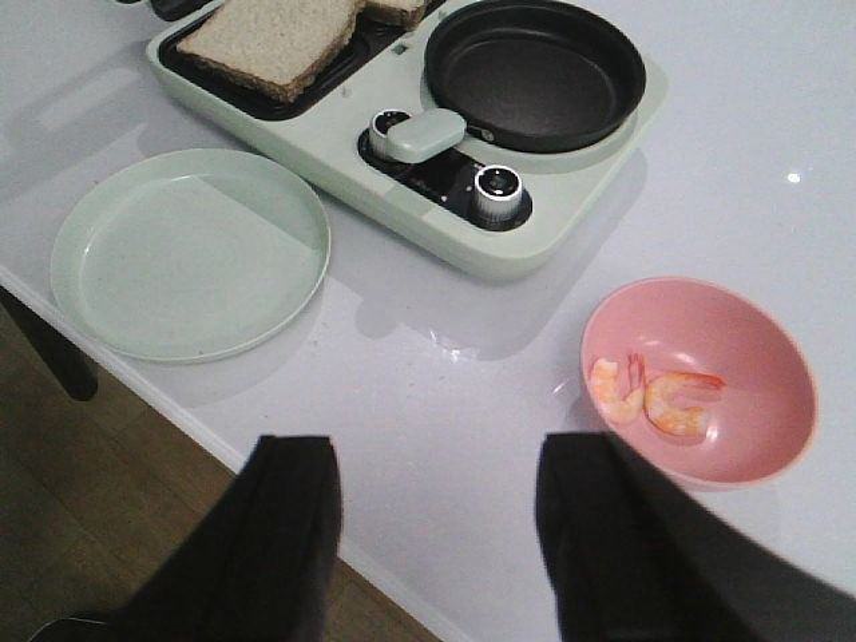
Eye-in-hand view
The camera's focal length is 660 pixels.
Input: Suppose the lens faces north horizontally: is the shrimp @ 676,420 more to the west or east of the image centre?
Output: East.
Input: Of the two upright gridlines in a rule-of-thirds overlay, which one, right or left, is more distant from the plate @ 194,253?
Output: Right.
